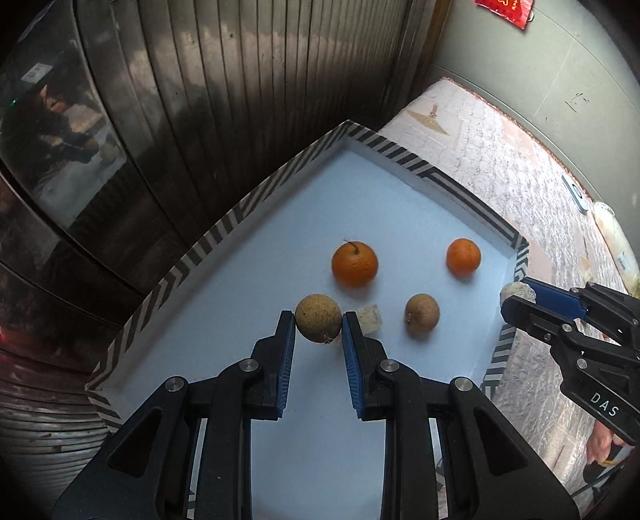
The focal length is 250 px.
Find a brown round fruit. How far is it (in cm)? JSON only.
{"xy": [319, 317], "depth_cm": 11.4}
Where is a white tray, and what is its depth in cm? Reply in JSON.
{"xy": [354, 185], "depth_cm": 22.6}
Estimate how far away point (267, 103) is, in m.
0.24
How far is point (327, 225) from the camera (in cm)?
20.3
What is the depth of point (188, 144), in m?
0.18
